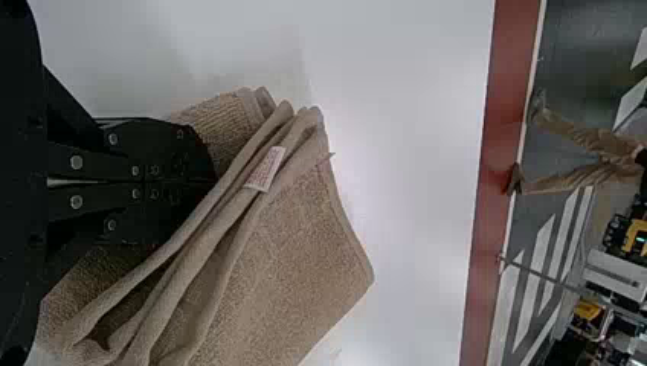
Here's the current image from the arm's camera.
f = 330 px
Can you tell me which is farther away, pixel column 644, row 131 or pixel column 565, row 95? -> It would be pixel column 644, row 131.
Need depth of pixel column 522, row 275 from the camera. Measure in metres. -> Close to 4.08 m.
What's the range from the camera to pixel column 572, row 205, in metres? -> Maybe 4.84 m.
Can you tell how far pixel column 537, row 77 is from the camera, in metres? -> 2.64 m.
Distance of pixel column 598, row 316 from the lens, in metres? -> Its depth is about 7.27 m.
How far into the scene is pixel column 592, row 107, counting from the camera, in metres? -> Close to 4.09 m.
